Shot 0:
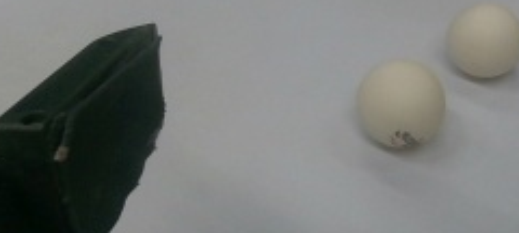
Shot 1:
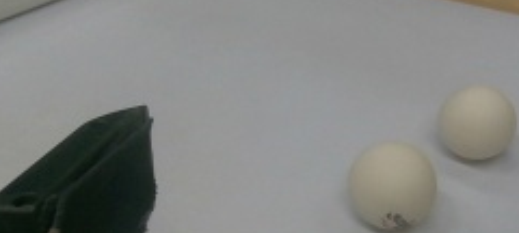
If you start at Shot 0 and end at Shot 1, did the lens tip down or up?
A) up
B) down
A

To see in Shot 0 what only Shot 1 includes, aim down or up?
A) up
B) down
A

